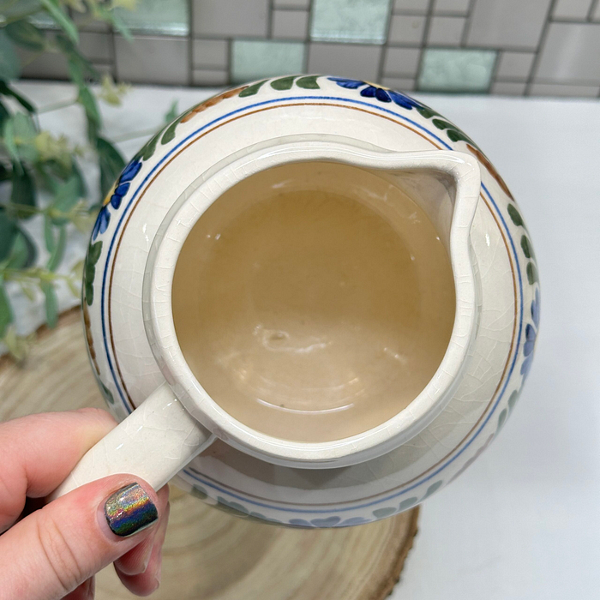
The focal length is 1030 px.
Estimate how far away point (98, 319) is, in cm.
34.4
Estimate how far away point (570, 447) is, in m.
0.492
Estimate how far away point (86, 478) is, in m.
0.315
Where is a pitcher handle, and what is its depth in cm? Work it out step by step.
Position in the image: (144, 444)
Opposite edges: (51, 494), (195, 420)
Size in the image = √((195 - 51)² + (494 - 420)²) = 162 px
True size ≈ 4.9 cm
Depth = focal length × true size / size in the image = 1030 × 4.9 / 162 = 31.2 cm
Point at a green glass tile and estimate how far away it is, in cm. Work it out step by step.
Position in the image: (456, 70)
Opposite edges: (419, 74), (493, 68)
Size in the image = √((493 - 419)² + (74 - 68)²) = 74 px
True size ≈ 4.1 cm
Depth = focal length × true size / size in the image = 1030 × 4.1 / 74 = 57.1 cm
